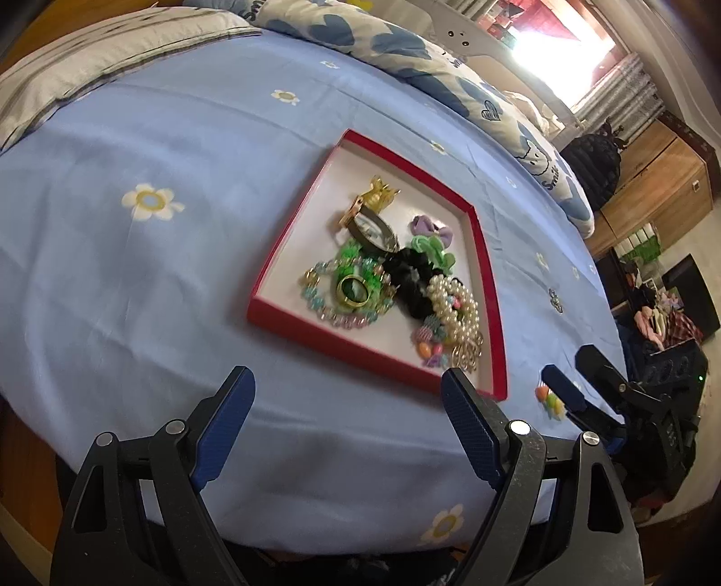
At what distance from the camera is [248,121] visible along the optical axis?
10.63 inches

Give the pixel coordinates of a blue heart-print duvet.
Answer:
[387,40]

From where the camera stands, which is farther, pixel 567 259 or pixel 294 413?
pixel 567 259

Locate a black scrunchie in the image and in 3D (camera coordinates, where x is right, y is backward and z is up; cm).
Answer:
(412,280), at (5.3, -22.4, 1.4)

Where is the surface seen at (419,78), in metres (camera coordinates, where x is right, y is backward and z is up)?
(0.232, -0.674, 0.711)

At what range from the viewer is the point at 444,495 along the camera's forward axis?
16.3 centimetres

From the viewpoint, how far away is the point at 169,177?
18.2 centimetres

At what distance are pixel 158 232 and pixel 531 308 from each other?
47.2 centimetres

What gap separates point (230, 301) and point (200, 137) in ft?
0.648

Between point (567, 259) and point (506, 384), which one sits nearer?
point (506, 384)

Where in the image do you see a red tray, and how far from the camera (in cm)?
(266,310), 14.8 cm

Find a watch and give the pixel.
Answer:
(373, 230)

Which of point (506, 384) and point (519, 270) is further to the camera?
point (519, 270)

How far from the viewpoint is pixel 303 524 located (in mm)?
127

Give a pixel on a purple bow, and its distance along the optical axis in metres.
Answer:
[430, 227], 0.299 metres

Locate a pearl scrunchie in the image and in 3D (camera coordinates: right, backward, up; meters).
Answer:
(453, 307), at (0.093, -0.234, -0.009)

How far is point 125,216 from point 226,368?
13.1 centimetres

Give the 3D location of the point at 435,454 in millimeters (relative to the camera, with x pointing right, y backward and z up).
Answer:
(63, -168, -112)

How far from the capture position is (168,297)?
140 mm

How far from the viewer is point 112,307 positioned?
0.394 ft

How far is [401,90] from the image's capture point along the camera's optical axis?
0.631m

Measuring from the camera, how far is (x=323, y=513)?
5.28 inches

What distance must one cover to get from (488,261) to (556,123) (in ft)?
5.982
